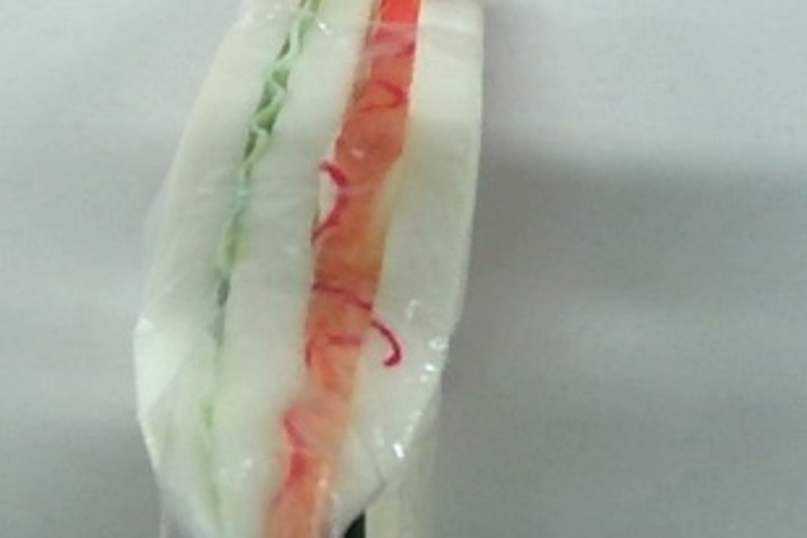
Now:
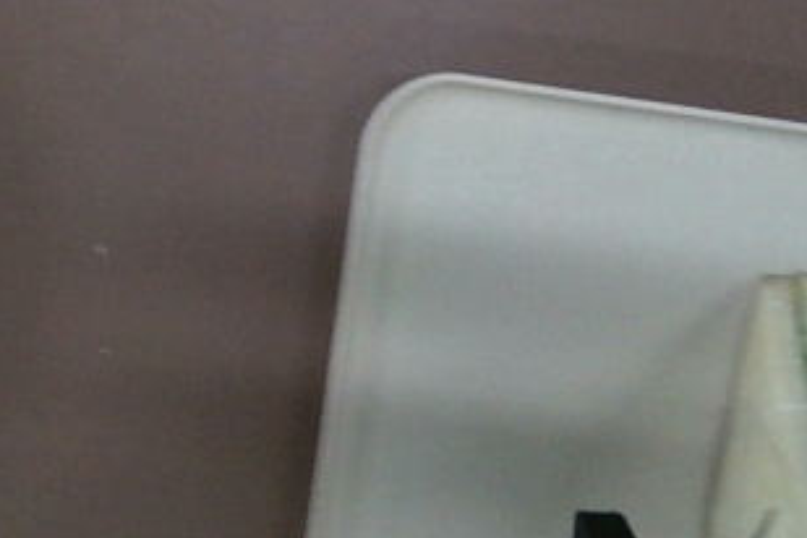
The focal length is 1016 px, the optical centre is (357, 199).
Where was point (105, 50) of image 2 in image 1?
out of view
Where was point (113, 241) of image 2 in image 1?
out of view
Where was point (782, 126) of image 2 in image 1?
out of view
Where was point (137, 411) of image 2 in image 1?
out of view
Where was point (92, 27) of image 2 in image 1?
out of view
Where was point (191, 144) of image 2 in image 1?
out of view
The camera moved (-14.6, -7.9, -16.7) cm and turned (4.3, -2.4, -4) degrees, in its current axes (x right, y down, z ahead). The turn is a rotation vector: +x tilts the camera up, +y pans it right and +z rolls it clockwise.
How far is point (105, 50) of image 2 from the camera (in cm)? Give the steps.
In image 1: out of view, so can't triangulate
Estimated depth: about 40.6 cm
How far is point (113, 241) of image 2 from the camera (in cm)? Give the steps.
In image 1: out of view, so can't triangulate
Estimated depth: about 41.5 cm
